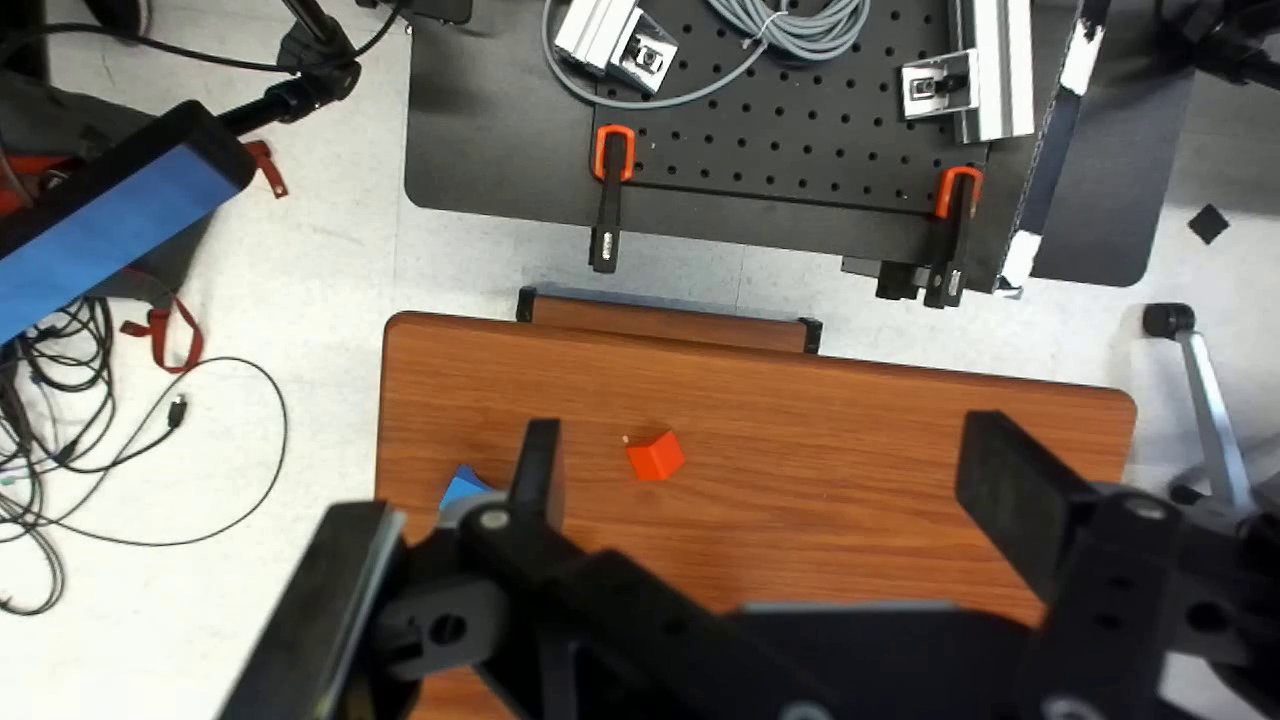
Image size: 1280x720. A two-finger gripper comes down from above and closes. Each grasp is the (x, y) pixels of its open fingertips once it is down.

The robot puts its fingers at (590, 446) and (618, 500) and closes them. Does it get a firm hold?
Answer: No

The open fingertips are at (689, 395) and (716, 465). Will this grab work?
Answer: No

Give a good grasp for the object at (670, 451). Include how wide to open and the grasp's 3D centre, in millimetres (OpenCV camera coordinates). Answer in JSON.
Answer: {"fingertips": [[623, 423], [690, 476]], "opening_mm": 69, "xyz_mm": [14, 70, 574]}

